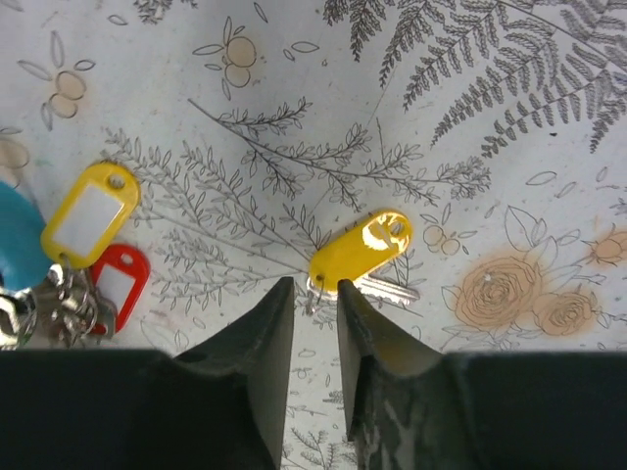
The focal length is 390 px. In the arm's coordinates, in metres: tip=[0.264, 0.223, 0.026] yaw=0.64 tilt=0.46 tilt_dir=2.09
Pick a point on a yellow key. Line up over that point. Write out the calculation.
Yellow key: pixel (103, 198)
Going straight down, the gripper lands at: (313, 266)
Gap right in the picture ≈ -0.081 m
Gap up in the picture ≈ 0.033 m
Picture right, in the arm's axes = (cos(yaw), sin(yaw)) = (cos(0.64), sin(0.64)) = (0.802, 0.597)
Picture up, in the arm's axes = (-sin(yaw), cos(yaw)) = (-0.597, 0.802)
Move = gap right × picture right + gap up × picture up = -0.081 × (0.802, 0.597) + 0.033 × (-0.597, 0.802) = (-0.085, -0.022) m
New position = tip + move = (0.264, 0.223) + (-0.085, -0.022) = (0.179, 0.201) m
Length of the move = √((-0.085)² + (-0.022)²) = 0.088 m
Lined up before moving (within 0.02 m)? 0.088 ≥ 0.02, so no
